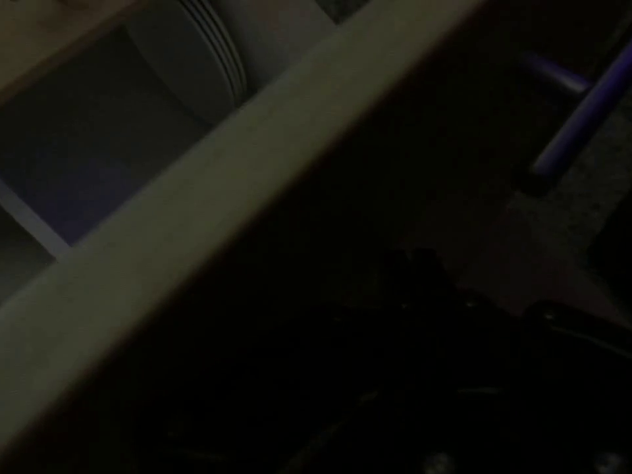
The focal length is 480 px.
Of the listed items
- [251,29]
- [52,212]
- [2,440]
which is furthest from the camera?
[52,212]

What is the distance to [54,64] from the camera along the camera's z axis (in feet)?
1.434

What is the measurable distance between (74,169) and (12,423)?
0.612m

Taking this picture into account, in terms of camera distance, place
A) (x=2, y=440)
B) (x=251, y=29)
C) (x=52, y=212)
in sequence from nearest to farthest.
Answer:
(x=2, y=440)
(x=251, y=29)
(x=52, y=212)

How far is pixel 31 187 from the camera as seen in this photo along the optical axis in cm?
60.1

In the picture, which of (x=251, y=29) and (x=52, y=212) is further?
(x=52, y=212)

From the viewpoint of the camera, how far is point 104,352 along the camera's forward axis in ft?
0.271

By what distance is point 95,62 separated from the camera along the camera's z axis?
0.651m

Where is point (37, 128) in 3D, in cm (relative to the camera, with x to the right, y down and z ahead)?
(-35.1, -13.7, 61.6)

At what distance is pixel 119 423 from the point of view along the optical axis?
95 mm

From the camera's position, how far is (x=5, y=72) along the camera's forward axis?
16.47 inches

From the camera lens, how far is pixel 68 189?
0.616 metres

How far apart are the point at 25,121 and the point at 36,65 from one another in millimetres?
224

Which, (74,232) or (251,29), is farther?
(74,232)

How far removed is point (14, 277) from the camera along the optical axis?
560 mm

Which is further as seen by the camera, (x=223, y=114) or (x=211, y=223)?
(x=223, y=114)

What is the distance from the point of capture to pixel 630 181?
0.989m

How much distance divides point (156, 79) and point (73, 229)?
0.773ft

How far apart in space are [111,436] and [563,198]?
101.1 centimetres

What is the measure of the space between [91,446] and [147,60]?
648mm

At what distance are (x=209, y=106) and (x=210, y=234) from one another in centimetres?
58.5

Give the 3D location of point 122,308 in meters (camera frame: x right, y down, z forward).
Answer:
(-0.034, 0.012, 0.085)

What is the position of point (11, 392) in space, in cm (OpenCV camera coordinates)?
(-4.9, 2.5, 7.9)
